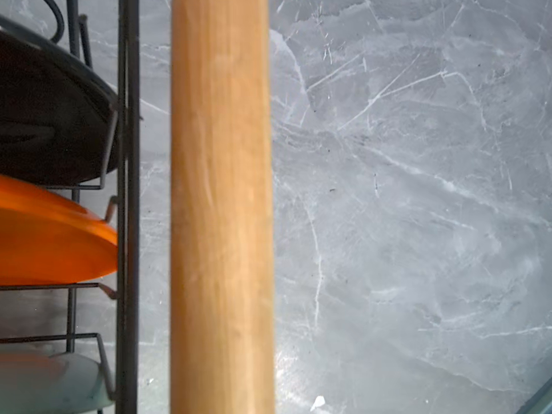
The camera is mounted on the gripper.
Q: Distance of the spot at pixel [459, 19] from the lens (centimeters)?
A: 41.4 cm
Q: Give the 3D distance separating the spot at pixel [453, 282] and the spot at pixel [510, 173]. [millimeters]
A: 129 mm
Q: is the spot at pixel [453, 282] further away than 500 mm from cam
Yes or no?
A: No
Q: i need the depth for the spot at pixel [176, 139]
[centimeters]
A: 6.0 cm
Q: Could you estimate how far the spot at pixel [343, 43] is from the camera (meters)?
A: 0.344 m
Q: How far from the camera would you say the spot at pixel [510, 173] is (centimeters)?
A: 41.8 cm
